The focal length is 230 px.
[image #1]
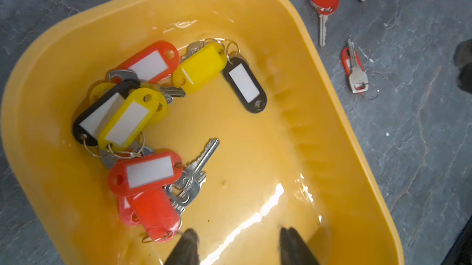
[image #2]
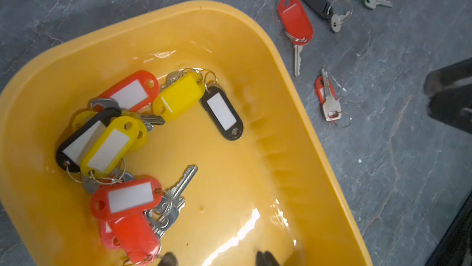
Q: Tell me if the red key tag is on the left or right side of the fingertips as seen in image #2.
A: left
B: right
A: A: left
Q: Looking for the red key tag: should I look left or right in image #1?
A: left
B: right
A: A: left
